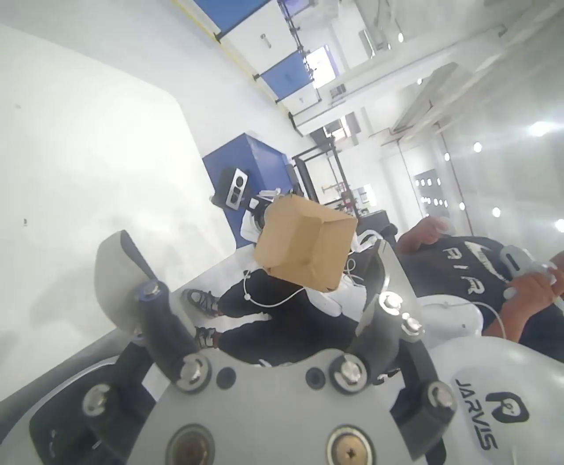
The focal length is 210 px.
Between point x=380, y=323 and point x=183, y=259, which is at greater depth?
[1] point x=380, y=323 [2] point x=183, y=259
2
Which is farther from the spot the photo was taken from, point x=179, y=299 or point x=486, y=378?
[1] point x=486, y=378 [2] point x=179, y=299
2
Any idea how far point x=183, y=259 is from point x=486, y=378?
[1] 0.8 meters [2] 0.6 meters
2
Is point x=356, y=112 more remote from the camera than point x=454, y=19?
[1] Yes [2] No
1
